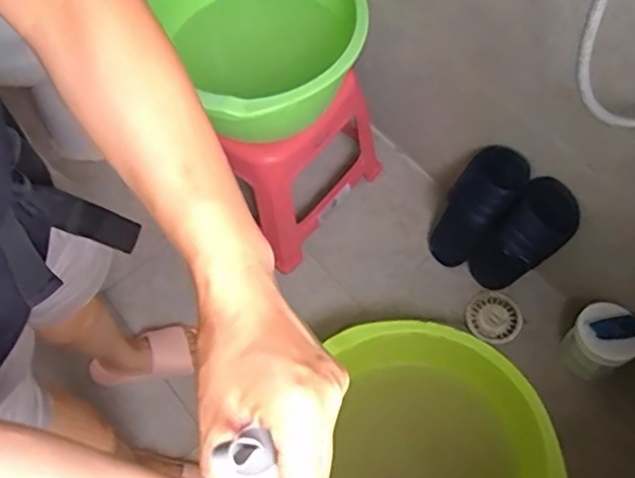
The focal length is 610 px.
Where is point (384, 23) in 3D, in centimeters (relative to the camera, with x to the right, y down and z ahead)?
(12.7, -40.9, 117.5)

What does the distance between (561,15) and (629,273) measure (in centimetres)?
45.3

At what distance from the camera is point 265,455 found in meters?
0.290

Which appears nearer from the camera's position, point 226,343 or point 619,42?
point 226,343

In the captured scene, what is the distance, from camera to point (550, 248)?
1073 mm

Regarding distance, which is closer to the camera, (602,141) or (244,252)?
(244,252)

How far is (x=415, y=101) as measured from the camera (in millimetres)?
1259

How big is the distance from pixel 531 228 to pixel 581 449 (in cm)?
43.3

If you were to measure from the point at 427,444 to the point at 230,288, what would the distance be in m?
0.851

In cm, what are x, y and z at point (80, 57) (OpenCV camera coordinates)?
(-12.9, -9.9, 33.6)

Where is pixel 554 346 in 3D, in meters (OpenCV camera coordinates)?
(0.474, 0.214, 1.227)

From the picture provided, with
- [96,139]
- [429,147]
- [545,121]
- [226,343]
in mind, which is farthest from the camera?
[429,147]

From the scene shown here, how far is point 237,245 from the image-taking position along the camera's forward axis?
0.329m

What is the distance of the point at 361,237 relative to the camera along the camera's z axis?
1.404 meters

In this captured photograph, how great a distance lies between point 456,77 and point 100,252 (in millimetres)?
730

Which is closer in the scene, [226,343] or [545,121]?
[226,343]

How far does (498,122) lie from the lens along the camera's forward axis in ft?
3.697

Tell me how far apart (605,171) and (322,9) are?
1.801 feet

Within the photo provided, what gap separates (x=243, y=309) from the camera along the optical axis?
0.314m

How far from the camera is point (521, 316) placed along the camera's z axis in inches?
49.91

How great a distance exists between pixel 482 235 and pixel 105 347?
28.74 inches

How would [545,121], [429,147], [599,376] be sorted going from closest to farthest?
[545,121], [599,376], [429,147]

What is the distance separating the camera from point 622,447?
110.3 centimetres
